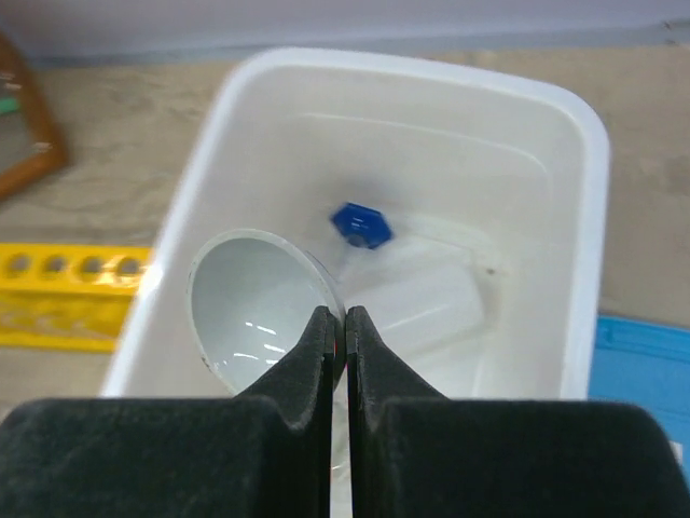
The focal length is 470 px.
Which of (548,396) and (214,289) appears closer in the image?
(214,289)

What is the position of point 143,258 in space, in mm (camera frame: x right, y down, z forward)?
(-154, 0, 356)

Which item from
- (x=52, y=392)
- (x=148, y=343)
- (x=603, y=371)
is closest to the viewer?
(x=148, y=343)

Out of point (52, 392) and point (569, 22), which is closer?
point (52, 392)

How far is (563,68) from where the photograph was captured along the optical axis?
47.6 centimetres

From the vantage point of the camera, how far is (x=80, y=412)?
3.4 cm

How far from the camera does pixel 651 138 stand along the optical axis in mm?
440

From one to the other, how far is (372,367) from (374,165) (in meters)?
0.30

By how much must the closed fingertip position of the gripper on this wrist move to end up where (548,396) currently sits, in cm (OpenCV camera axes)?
(10.2, 5.0, 7.9)

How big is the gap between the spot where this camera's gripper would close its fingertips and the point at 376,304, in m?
0.22

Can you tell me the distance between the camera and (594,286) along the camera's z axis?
0.23 metres

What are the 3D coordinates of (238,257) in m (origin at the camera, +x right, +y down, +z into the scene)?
(-0.034, -0.001, 0.151)

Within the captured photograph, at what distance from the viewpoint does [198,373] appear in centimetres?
30.5

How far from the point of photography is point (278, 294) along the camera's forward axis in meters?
0.15

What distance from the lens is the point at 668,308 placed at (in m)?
0.39

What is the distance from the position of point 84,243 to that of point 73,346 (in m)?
0.11

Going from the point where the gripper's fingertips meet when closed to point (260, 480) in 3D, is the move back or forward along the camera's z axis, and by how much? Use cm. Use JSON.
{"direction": "back", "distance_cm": 11.4}

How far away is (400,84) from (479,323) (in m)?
0.19

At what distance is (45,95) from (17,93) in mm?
52

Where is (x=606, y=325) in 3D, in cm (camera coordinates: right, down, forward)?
(21.6, 5.5, 38.2)

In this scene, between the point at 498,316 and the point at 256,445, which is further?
the point at 498,316

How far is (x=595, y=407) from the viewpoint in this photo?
3.4cm

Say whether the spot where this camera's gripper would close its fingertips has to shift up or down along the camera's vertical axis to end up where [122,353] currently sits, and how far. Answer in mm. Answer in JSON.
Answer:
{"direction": "down", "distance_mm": 32}

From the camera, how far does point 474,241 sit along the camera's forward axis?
422 millimetres

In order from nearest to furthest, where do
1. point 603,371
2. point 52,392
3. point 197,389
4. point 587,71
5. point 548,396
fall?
point 548,396 < point 197,389 < point 603,371 < point 52,392 < point 587,71

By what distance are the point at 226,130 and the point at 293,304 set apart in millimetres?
171

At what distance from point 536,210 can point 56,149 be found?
0.47 metres
